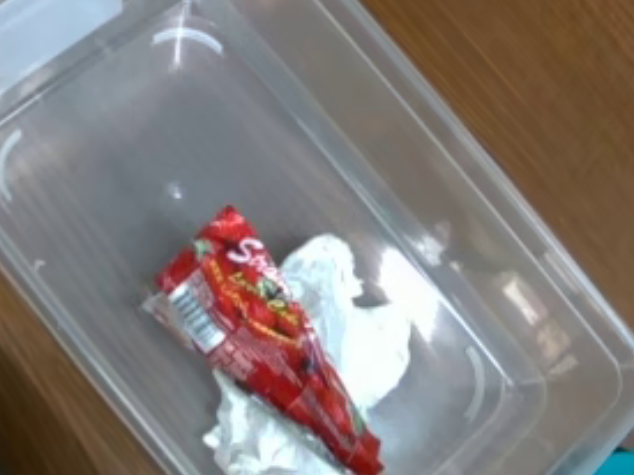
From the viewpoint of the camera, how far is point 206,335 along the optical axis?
335mm

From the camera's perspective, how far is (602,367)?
346 millimetres

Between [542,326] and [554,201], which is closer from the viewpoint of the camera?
[542,326]

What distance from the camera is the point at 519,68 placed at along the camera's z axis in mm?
484

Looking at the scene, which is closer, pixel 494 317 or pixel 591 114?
pixel 494 317

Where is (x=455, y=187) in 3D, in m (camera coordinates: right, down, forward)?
(0.065, -0.023, 0.367)

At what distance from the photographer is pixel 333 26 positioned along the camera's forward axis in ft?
1.17

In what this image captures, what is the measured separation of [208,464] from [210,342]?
0.08 meters

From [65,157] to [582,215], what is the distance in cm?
30.3

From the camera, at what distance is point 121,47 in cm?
41.6

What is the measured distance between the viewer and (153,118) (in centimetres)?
41.4

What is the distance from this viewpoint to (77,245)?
1.271 feet

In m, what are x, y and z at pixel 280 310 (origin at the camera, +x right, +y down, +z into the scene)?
(-0.017, 0.032, 0.329)

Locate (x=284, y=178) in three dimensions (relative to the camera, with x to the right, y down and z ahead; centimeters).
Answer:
(-1.9, -3.2, 42.4)

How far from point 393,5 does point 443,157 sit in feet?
0.51

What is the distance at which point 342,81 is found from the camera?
15.32 inches

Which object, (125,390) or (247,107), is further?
(247,107)

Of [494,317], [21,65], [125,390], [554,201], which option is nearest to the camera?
[125,390]

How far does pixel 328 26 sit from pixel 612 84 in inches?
8.82

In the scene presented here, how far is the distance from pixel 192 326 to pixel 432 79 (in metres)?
0.23

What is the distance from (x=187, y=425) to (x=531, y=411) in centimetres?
18.7

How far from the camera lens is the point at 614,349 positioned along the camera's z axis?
33.6 centimetres

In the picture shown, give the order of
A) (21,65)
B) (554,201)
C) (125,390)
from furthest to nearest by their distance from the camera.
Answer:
(554,201)
(21,65)
(125,390)
